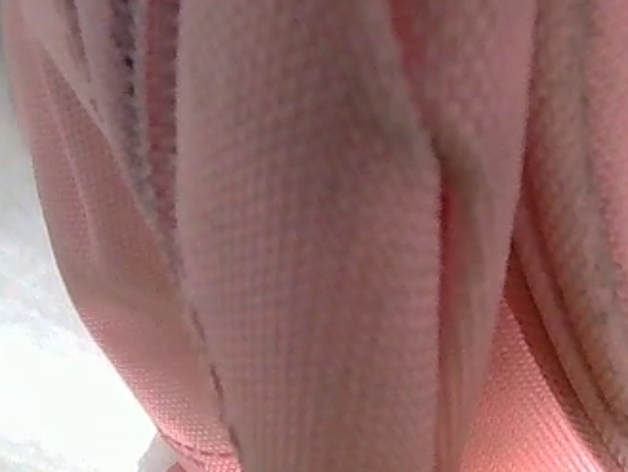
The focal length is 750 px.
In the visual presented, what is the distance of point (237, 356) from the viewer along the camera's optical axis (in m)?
0.062

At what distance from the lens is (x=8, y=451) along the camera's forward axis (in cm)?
14.7

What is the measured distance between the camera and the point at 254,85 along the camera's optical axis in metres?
0.056

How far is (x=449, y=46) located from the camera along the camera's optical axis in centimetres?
5.1

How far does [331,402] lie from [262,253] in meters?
0.013

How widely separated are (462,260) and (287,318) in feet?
0.046

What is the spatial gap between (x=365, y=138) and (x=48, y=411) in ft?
0.372

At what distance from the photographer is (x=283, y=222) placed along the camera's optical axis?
0.186 feet

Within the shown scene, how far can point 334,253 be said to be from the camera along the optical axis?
5.6cm

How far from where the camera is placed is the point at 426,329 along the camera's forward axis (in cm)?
5.6

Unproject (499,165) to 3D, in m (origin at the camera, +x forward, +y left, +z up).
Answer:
(0.055, -0.014, 0.005)

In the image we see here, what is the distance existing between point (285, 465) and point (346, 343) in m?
0.013

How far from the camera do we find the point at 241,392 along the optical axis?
2.48 inches

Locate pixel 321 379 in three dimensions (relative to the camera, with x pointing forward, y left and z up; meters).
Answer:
(0.058, -0.001, -0.011)

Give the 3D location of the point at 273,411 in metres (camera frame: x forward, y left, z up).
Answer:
(0.061, 0.003, -0.014)

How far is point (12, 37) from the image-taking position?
11.5cm
